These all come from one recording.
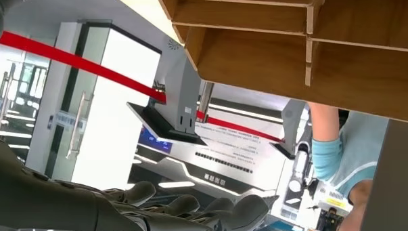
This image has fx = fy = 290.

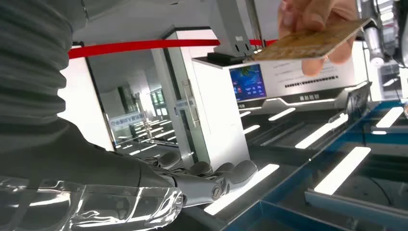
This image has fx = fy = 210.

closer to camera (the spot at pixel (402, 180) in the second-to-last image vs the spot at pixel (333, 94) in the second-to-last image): the spot at pixel (333, 94) in the second-to-last image
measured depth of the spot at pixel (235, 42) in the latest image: 1268 mm
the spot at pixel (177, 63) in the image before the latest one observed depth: 1537 mm
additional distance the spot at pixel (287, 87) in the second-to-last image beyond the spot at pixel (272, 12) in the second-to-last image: 35 mm
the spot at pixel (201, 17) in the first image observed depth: 206 mm
